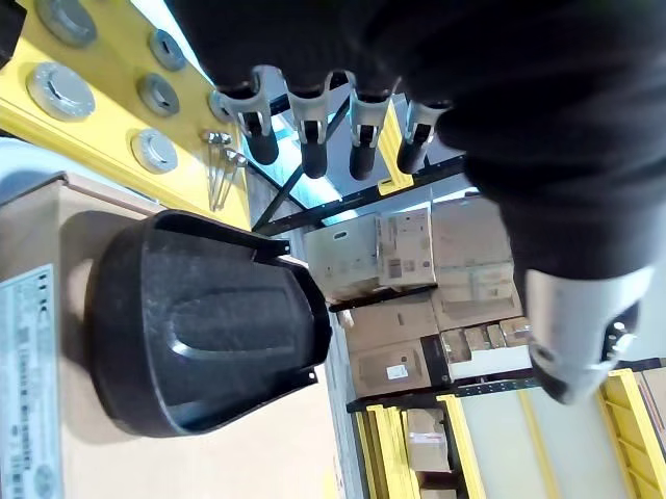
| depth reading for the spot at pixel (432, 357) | 154.4 centimeters |
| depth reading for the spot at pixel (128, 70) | 57.7 centimeters |
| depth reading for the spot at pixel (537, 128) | 6.3 centimeters |
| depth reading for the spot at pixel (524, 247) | 8.8 centimeters |
